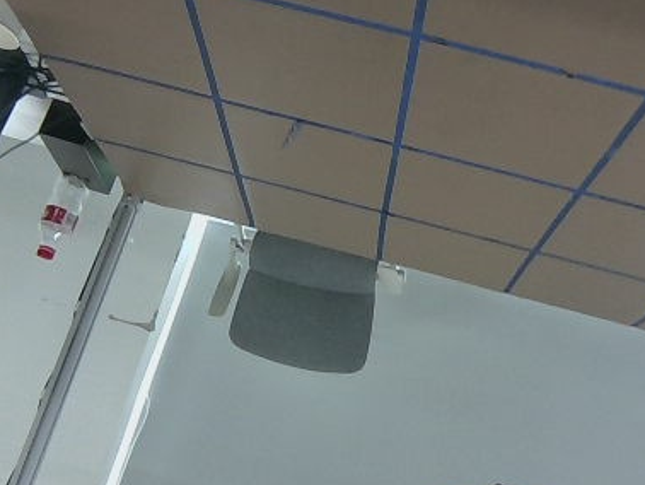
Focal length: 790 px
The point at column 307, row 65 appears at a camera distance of 35.2 inches.
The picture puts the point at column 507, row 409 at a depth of 95.4 inches.
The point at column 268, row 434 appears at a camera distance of 96.1 inches.
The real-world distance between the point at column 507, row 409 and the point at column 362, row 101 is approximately 67.7 inches.
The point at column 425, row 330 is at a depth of 98.6 inches.
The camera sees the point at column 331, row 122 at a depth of 39.6 inches.
